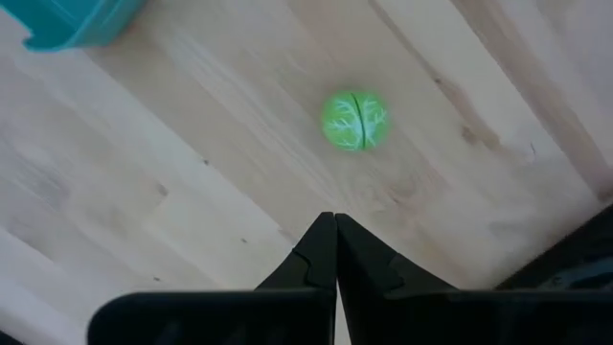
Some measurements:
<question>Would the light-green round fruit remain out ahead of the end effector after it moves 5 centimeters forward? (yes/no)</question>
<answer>Yes</answer>
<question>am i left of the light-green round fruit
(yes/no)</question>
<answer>Yes</answer>
